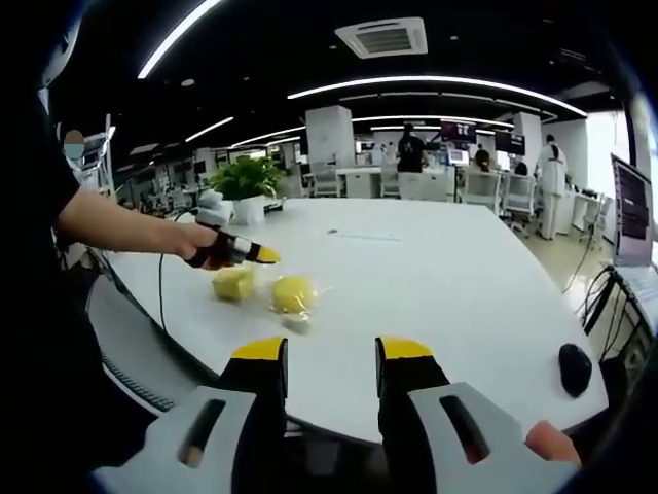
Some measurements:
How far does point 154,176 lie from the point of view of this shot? Approx. 4.244 m.
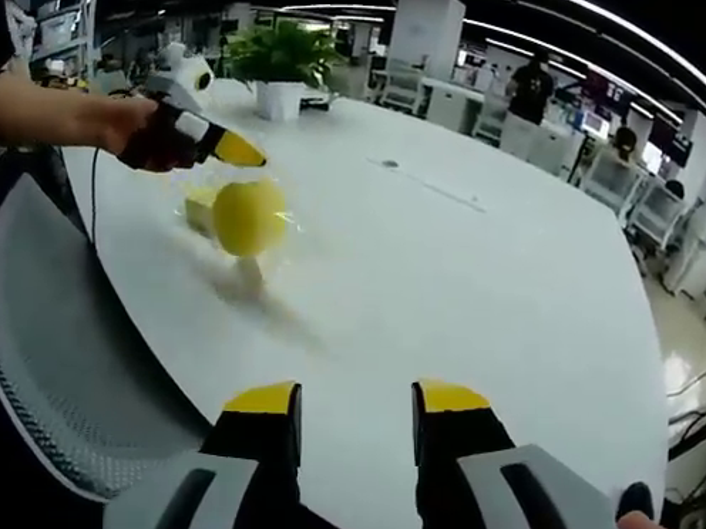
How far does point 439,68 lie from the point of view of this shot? Approx. 4.488 m.
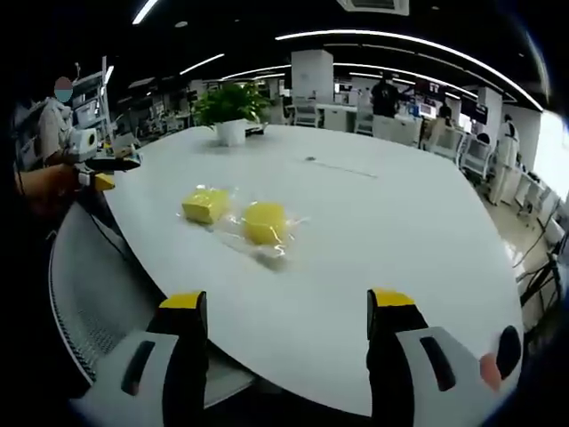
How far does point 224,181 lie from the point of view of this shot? Approx. 0.527 m.
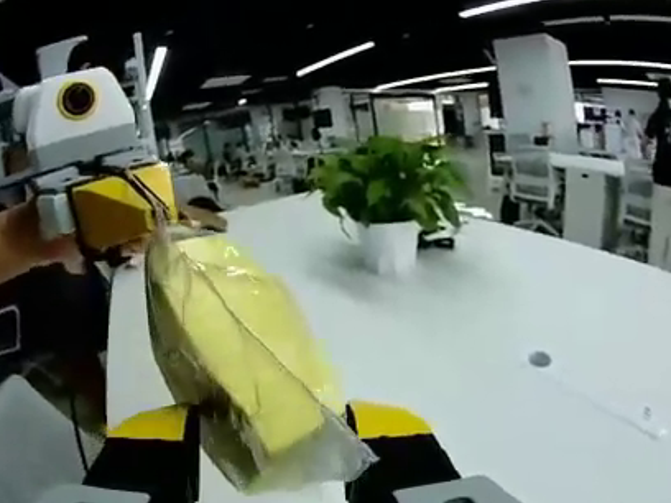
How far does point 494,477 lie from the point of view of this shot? Approx. 0.287 m.
